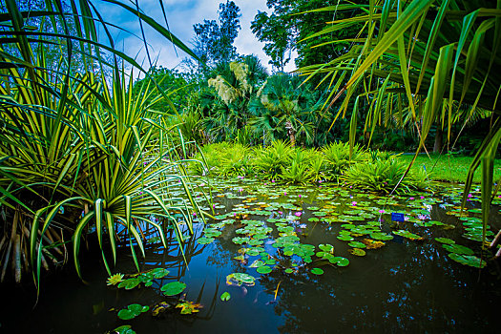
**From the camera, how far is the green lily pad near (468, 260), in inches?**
78.6

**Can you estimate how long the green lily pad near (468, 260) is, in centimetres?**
28.5

